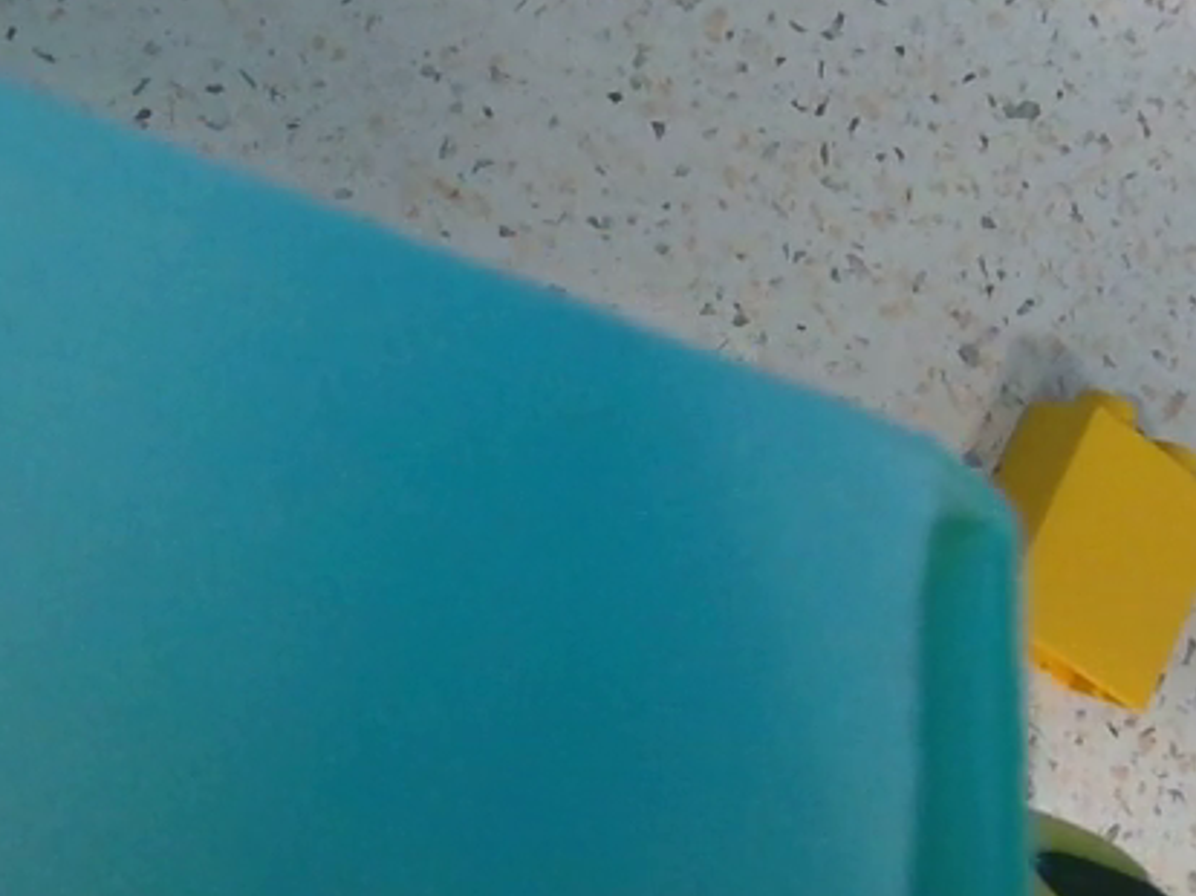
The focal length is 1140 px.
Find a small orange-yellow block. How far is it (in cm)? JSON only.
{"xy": [1116, 504], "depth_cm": 17.6}
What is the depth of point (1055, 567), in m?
0.173
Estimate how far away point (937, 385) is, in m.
0.187
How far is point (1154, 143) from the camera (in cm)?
20.2
